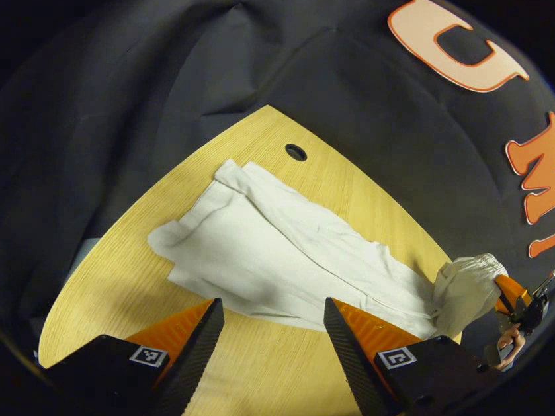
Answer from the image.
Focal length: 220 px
Operator: hey which is further back, the point at x=436, y=246 or the trousers located at x=282, y=258
Robot: point at x=436, y=246
Operator: The point at x=370, y=272 and the point at x=324, y=152: which is further from the camera?
Robot: point at x=324, y=152
Operator: Need depth of the point at x=165, y=84 from the camera. I need it in centimeters.
Robot: 35.2
